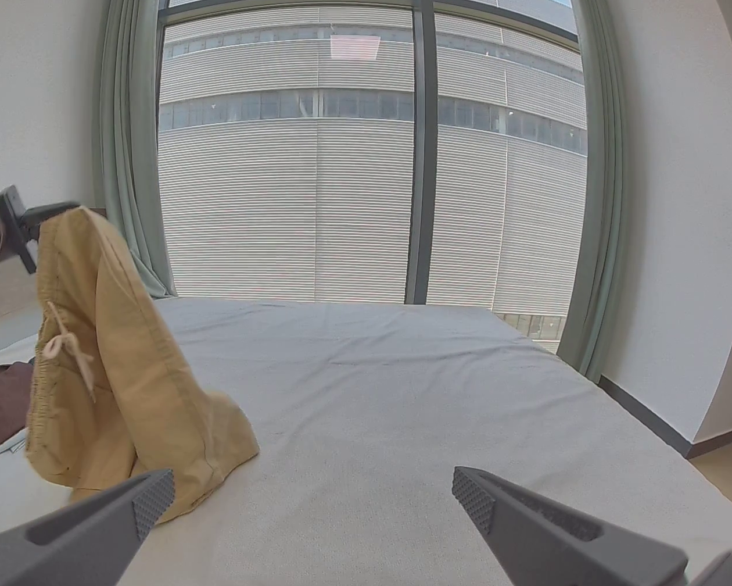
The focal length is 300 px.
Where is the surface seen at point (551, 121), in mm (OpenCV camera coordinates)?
(1020, -918, 1414)

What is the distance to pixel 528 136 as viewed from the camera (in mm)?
1425

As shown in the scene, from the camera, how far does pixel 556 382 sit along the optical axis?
76.6 centimetres

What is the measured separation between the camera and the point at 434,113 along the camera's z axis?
1334 millimetres

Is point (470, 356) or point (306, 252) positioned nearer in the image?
point (470, 356)

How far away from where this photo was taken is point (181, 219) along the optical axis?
4.495ft

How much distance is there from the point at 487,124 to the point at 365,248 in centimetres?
89.5

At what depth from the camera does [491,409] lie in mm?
622

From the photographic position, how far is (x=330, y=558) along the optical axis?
0.893 feet

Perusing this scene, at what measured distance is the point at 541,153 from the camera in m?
1.445

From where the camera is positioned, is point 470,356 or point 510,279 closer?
point 470,356

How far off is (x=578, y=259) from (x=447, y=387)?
126.1cm

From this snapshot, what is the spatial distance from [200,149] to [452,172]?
126.5 cm

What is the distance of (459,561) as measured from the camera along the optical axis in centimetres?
27.7

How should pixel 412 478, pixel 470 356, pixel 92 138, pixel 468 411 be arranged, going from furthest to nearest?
1. pixel 92 138
2. pixel 470 356
3. pixel 468 411
4. pixel 412 478

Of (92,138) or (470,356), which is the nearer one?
(470,356)

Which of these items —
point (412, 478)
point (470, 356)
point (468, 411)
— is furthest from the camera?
point (470, 356)

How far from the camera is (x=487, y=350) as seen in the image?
3.161 feet

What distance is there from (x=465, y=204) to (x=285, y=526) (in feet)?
4.908

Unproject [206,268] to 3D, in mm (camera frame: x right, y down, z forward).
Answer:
(-830, -139, 1442)

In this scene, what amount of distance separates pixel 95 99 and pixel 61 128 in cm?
30.8

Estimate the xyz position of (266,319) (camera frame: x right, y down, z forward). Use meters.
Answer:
(-0.384, 0.100, 1.119)

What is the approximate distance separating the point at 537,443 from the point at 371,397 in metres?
0.352
